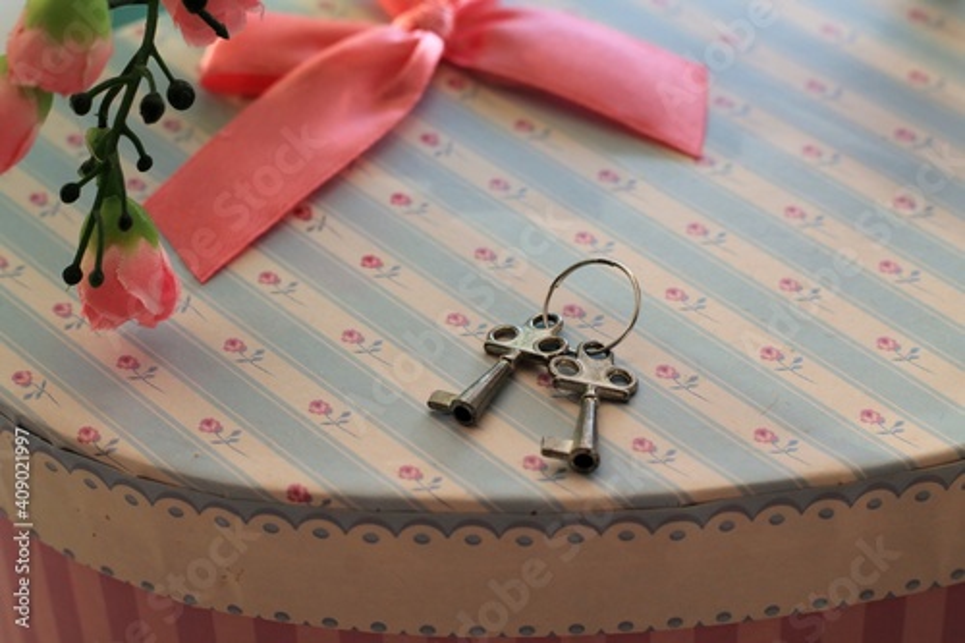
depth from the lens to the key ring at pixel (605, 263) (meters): 0.431
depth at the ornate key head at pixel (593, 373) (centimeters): 41.4
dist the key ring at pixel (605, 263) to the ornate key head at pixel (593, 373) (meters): 0.026
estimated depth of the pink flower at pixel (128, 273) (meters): 0.407
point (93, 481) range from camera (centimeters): 40.7
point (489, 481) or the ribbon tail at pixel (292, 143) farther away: ribbon tail at pixel (292, 143)
